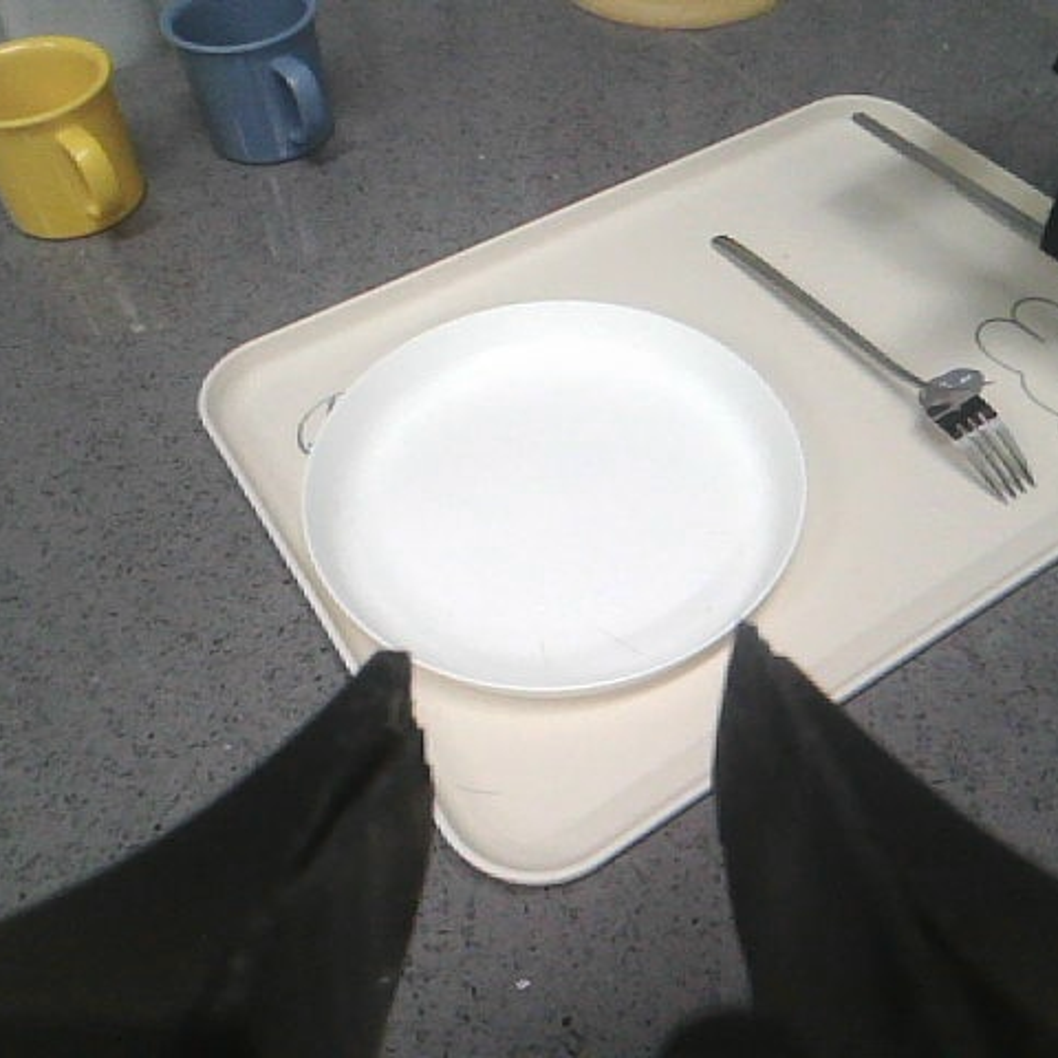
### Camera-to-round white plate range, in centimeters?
41.2

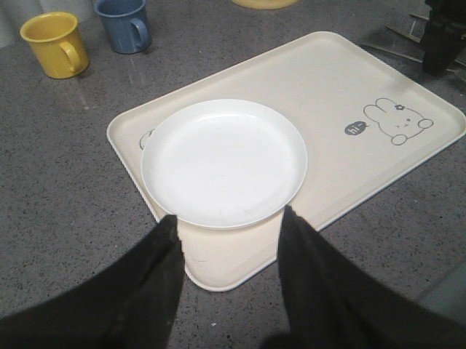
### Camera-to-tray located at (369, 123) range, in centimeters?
44.3

